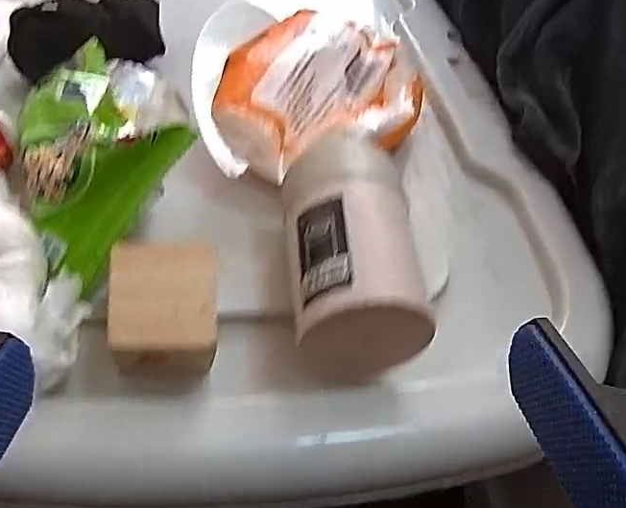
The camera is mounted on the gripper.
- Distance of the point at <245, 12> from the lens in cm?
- 37.6 centimeters.
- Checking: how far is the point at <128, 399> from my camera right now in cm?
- 19.3 centimeters.
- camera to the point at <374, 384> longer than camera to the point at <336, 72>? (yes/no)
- No.
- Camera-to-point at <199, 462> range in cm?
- 18.4 centimeters.
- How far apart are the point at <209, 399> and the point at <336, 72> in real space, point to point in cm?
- 16.9 centimeters.
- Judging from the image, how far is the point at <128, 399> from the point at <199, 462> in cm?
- 3.3 centimeters.
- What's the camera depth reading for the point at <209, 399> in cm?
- 20.0 centimeters.
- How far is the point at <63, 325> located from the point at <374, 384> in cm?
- 11.1 centimeters.
